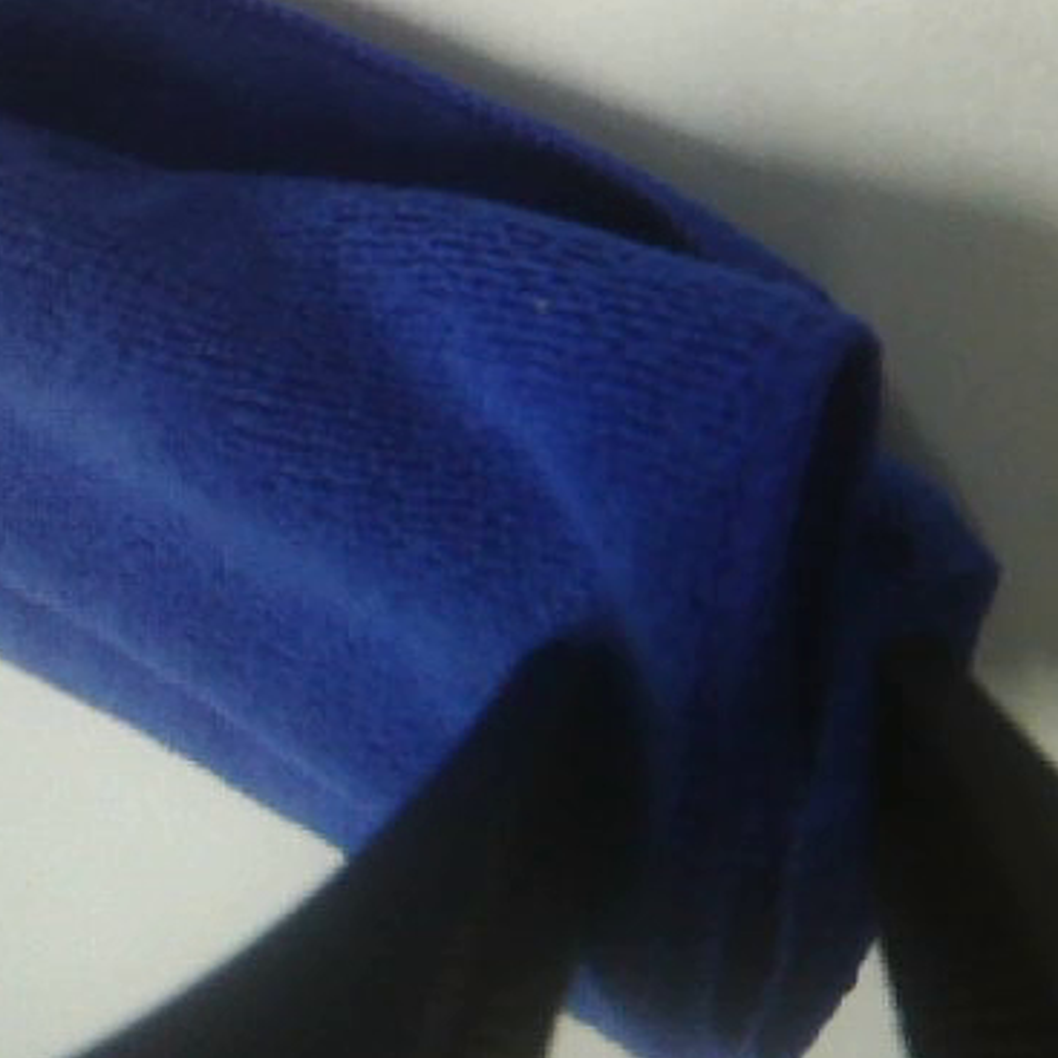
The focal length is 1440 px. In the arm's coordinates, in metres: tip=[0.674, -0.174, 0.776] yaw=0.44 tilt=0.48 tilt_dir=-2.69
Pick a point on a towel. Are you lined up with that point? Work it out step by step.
Towel: at (229, 373)
Where the gripper would land: (720, 754)
Offset right in the image ≈ -0.037 m
Offset up in the image ≈ 0.031 m
Image right, in the arm's axes = (cos(yaw), sin(yaw)) = (cos(0.44), sin(0.44)) = (0.905, 0.426)
Image up, in the arm's axes = (-sin(yaw), cos(yaw)) = (-0.426, 0.905)
Move = offset right × image right + offset up × image up = -0.037 × (0.905, 0.426) + 0.031 × (-0.426, 0.905) = (-0.047, 0.012) m
New position = tip + move = (0.674, -0.174) + (-0.047, 0.012) = (0.627, -0.162) m
Length of the move = √((-0.047)² + 0.012²) = 0.049 m
Lined up (within 0.02 m)? 0.049 ≥ 0.02, so no
